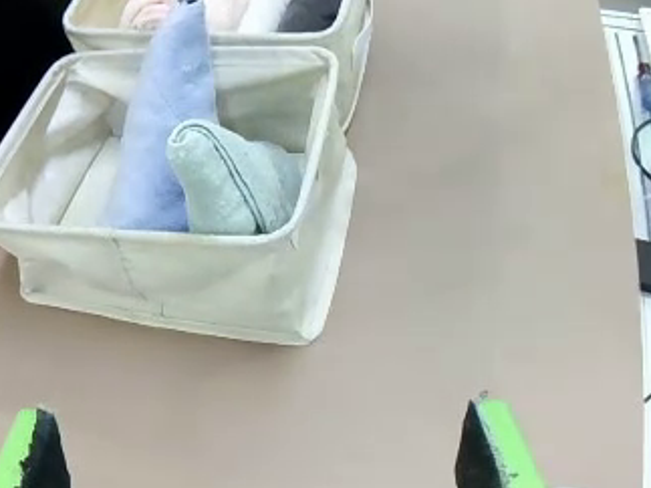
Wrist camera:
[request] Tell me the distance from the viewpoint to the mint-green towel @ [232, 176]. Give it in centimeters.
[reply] 49.9cm.
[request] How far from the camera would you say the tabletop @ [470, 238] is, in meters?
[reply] 0.646m.
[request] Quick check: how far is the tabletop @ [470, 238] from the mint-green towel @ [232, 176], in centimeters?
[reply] 24.7cm.
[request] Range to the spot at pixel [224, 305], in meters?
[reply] 0.562m.
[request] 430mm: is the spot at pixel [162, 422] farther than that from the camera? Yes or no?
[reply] Yes.
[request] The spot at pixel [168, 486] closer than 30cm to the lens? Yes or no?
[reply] No.
